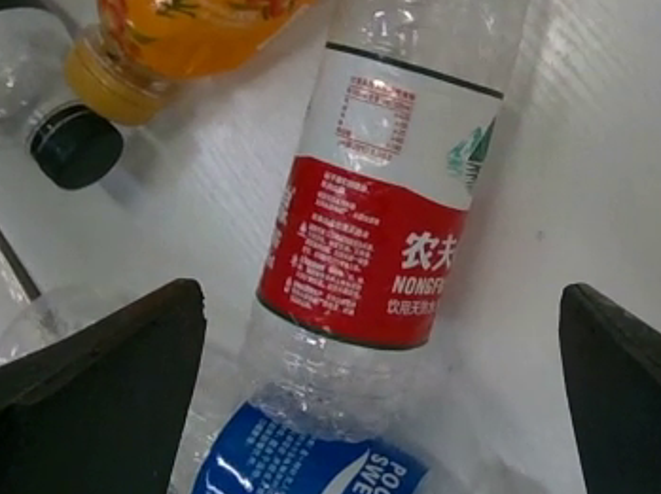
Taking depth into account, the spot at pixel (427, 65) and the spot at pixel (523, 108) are 6.2 centimeters apart.
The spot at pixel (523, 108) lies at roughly 26.5 centimeters from the camera.
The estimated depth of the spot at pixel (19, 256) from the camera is 35.7 centimeters.
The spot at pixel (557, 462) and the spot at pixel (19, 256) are 25.3 centimeters apart.
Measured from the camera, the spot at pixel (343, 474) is 25.3 centimeters away.
